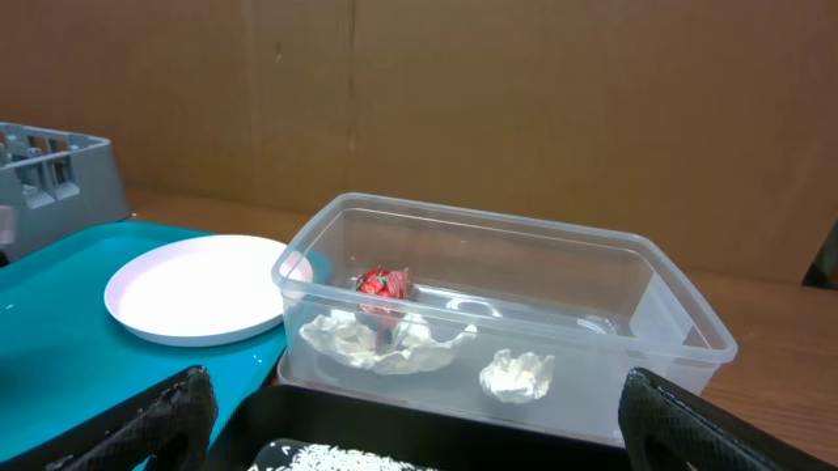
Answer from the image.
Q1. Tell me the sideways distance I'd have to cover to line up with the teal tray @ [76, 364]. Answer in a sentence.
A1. The lateral shift required before the jaws line up with the teal tray is 0.267 m to the left.

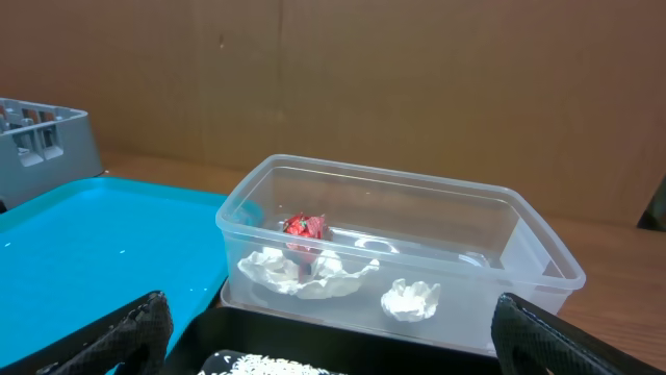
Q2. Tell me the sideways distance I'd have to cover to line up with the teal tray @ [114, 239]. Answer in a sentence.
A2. The lateral shift required before the jaws line up with the teal tray is 0.266 m to the left.

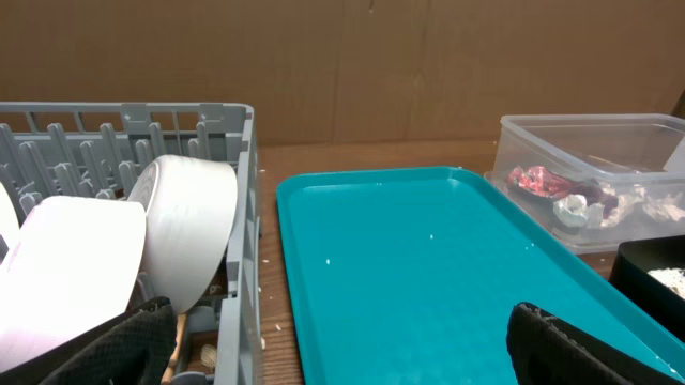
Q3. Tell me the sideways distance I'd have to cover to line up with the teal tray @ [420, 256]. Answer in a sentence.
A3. The lateral shift required before the jaws line up with the teal tray is 0.082 m to the right.

